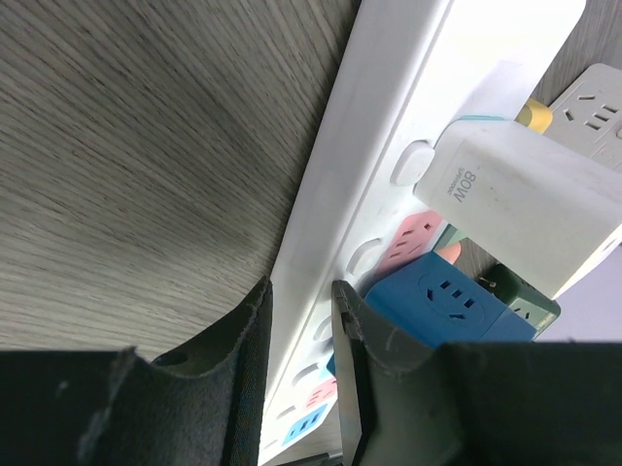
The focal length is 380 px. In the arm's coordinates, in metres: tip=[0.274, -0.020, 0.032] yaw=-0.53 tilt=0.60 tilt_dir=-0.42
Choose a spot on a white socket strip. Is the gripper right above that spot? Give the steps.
White socket strip: pixel (426, 65)
Spot straight below the gripper: (300, 278)
Error right in the image ≈ 0.033 m
Error up in the image ≈ 0.080 m
Image right, in the arm's axes = (cos(yaw), sin(yaw)) = (cos(-0.53), sin(-0.53)) = (0.863, -0.506)
Image up, in the arm's axes = (-sin(yaw), cos(yaw)) = (0.506, 0.863)
Move = error right × image right + error up × image up = 0.033 × (0.863, -0.506) + 0.080 × (0.506, 0.863) = (0.069, 0.052) m
Target = tip + move = (0.274, -0.020) + (0.069, 0.052) = (0.343, 0.032) m
Distance to move = √(0.069² + 0.052²) = 0.086 m
Lined up (within 0.02 m)? 0.086 ≥ 0.02, so no
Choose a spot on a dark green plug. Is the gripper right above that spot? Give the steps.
Dark green plug: pixel (500, 281)
Spot straight below the gripper: (300, 278)
Error right in the image ≈ 0.248 m
Error up in the image ≈ -0.196 m
Image right, in the arm's axes = (cos(yaw), sin(yaw)) = (cos(-0.53), sin(-0.53)) = (0.863, -0.506)
Image up, in the arm's axes = (-sin(yaw), cos(yaw)) = (0.506, 0.863)
Move = error right × image right + error up × image up = 0.248 × (0.863, -0.506) + (-0.196) × (0.506, 0.863) = (0.115, -0.295) m
Target = tip + move = (0.274, -0.020) + (0.115, -0.295) = (0.389, -0.315) m
Distance to move = √(0.115² + (-0.295)²) = 0.317 m
Lined up (within 0.02 m)? 0.317 ≥ 0.02, so no
